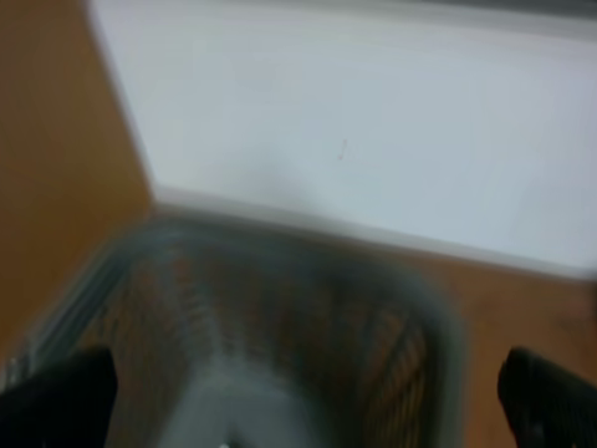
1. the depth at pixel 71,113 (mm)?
Roughly 576 mm
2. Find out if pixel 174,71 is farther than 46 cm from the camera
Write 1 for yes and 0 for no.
1
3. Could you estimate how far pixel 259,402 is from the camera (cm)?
Roughly 49.4 cm
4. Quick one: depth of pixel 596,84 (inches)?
Roughly 17.7 in
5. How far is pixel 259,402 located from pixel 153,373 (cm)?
Roughly 13.8 cm
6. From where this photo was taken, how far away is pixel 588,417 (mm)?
Roughly 65 mm
